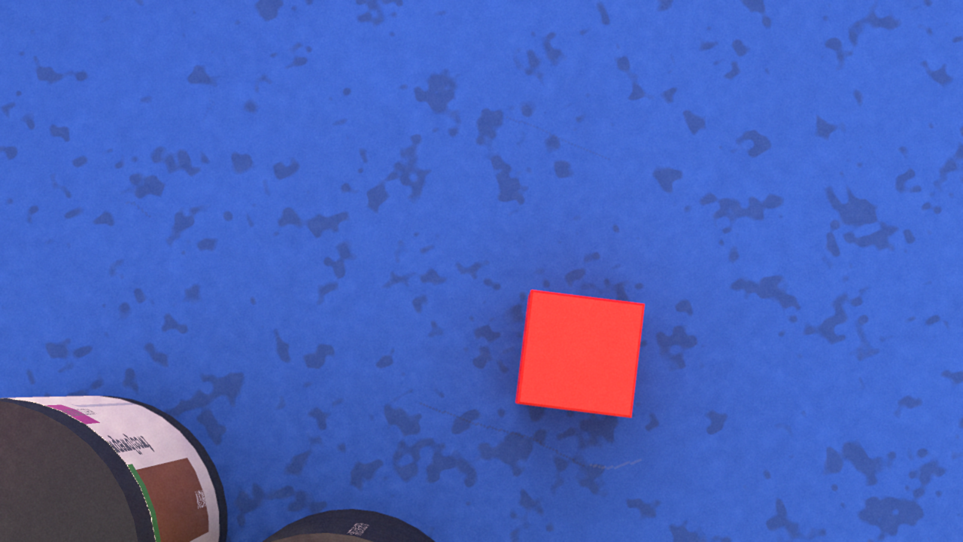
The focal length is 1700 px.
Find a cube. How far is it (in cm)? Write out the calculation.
Position in the image: (580, 353)
Edges: (522, 346), (637, 360)
Size in pixels = sqrt((637 - 522)^2 + (360 - 346)^2) = 116 px
True size ≈ 2.9 cm
Depth = focal length * true size / size in pixels = 1700 * 2.9 / 116 = 42.5 cm
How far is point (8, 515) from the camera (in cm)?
31.5
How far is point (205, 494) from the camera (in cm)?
42.4
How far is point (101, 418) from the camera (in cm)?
37.7
